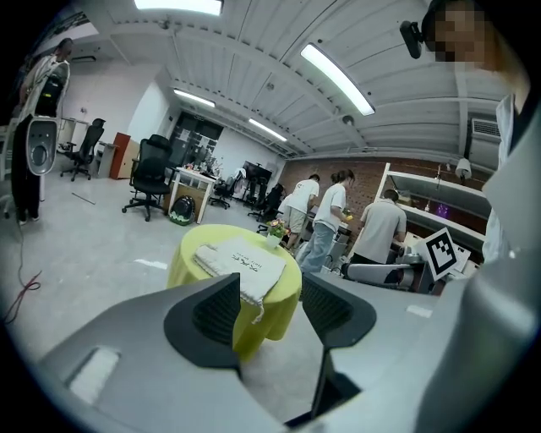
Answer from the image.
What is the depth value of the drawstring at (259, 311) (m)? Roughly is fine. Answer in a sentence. It's 0.3 metres away.
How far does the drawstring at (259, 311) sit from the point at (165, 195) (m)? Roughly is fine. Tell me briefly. Somewhere around 2.2 metres.
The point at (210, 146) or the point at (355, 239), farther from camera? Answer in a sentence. I'd go with the point at (210, 146).
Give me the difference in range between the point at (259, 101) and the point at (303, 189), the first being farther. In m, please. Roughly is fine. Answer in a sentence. The point at (259, 101) is farther by 0.4 metres.
